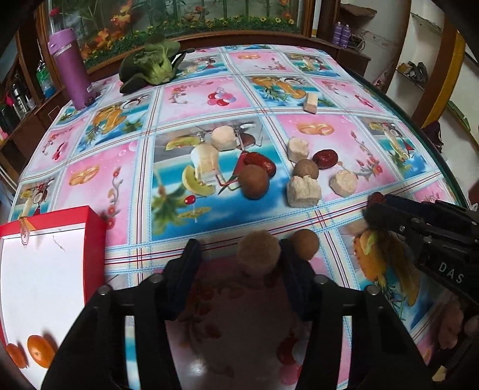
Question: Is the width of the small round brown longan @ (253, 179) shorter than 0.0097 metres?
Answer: no

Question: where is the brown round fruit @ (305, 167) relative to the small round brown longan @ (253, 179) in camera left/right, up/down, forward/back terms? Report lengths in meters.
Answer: 0.043 metres right, then 0.011 metres up, then 0.008 metres forward

